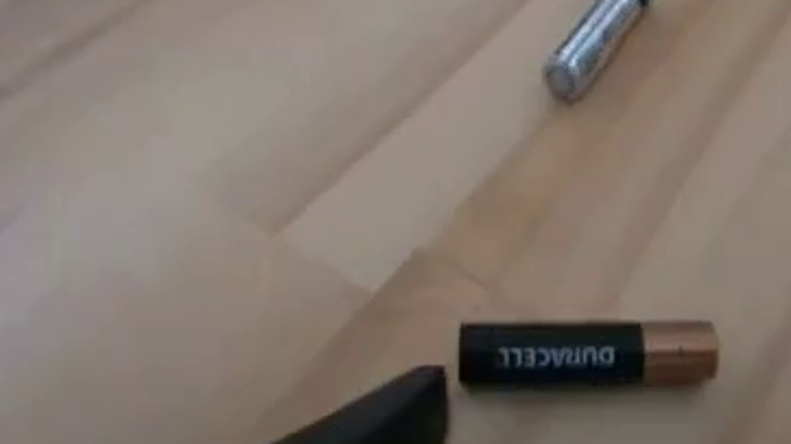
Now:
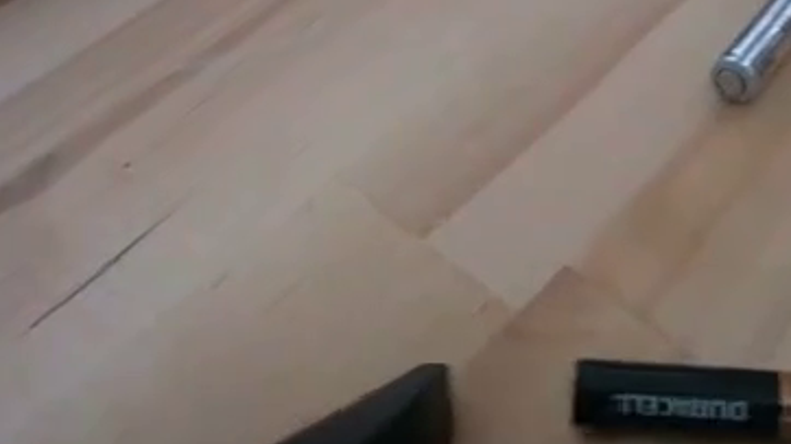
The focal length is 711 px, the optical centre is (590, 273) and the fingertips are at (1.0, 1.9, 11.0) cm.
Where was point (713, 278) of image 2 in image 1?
[556, 250]
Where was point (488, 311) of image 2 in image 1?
[346, 294]
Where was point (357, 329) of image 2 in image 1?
[216, 320]
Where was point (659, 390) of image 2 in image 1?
[535, 344]
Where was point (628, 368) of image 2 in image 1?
[503, 329]
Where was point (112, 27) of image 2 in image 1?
out of view
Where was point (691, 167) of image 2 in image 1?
[529, 157]
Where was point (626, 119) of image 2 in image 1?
[467, 117]
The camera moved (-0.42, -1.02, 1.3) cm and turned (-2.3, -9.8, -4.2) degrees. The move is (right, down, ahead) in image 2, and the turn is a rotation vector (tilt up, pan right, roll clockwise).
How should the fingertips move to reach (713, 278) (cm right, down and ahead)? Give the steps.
Same point in image 1: (556, 250)
Lens distortion: small
Without the rotation = (556, 250) rotated by (2.3, 9.8, 4.2) degrees = (681, 223)
Shift in y = 223 - 278 = -55 px
Pixels from centre = 223 - 273 = -50 px
Depth = (focal length * move down - pixels from centre * move ahead) / shift = (711 * (-1.02) - (-50) * 1.3) / (-55) = (-725.22 - (-65)) / (-55) = -660.22 / (-55) = 12.0 cm
Right of the camera = (x - centre x) * depth / focal length = (713 - 590) * 12.0 / 711 = 2.1 cm
Down from the camera = (y - centre y) * depth / focal length = (278 - 273) * 12.0 / 711 = 0.1 cm
From the fingertips = (right, down, depth) - fingertips = (2.1, 0.1, 12.0) - (1.0, 1.9, 11.0) = (1.1, -1.8, 1.0) cm
Between the fingers? no
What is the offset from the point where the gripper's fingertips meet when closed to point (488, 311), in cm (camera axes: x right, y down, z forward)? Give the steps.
Same point in image 1: (346, 294)
Lens distortion: small
Without the rotation = (346, 294) rotated by (2.3, 9.8, 4.2) degrees = (476, 252)
Shift in y = 252 - 311 = -59 px
Pixels from centre = 252 - 273 = -21 px
Depth = (focal length * move down - pixels from centre * move ahead) / shift = (711 * (-1.02) - (-21) * 1.3) / (-59) = (-725.22 - (-27.3)) / (-59) = -697.92 / (-59) = 11.8 cm
Right of the camera = (x - centre x) * depth / focal length = (488 - 590) * 11.8 / 711 = -1.7 cm
Down from the camera = (y - centre y) * depth / focal length = (311 - 273) * 11.8 / 711 = 0.6 cm
From the fingertips = (right, down, depth) - fingertips = (-1.7, 0.6, 11.8) - (1.0, 1.9, 11.0) = (-2.7, -1.3, 0.8) cm
Between the fingers? maybe
